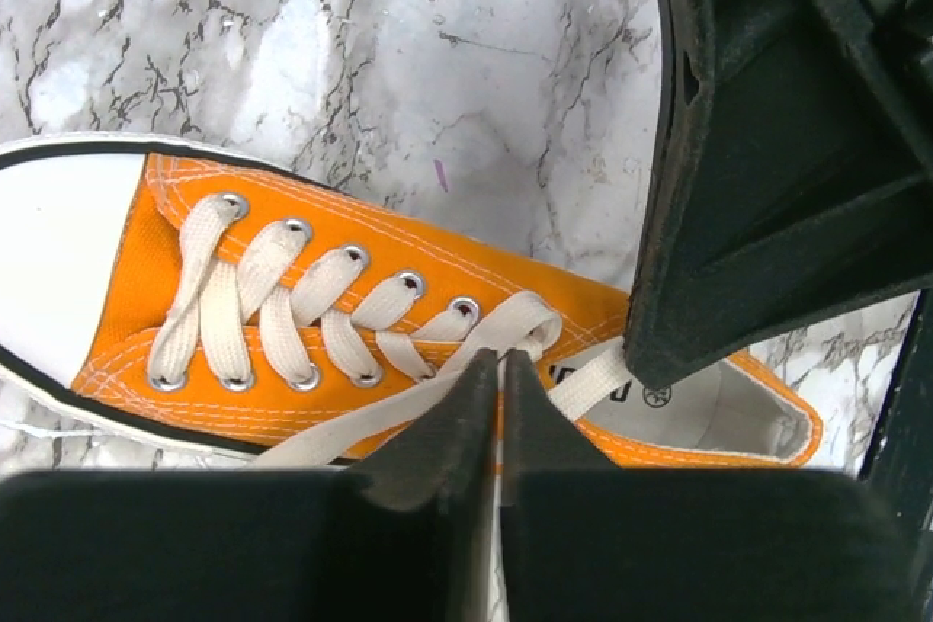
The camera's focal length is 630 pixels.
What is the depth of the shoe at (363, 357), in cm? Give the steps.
True size ≈ 6.9 cm
Endpoints: (333, 460), (406, 216)
Apparent size = √((406 − 333)² + (460 − 216)²) = 255 px
Depth = focal length × true size ÷ apparent size = 630 × 6.9 ÷ 255 = 17.0 cm
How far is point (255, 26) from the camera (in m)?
0.207
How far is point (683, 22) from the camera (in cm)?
10.3
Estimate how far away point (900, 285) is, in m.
0.124
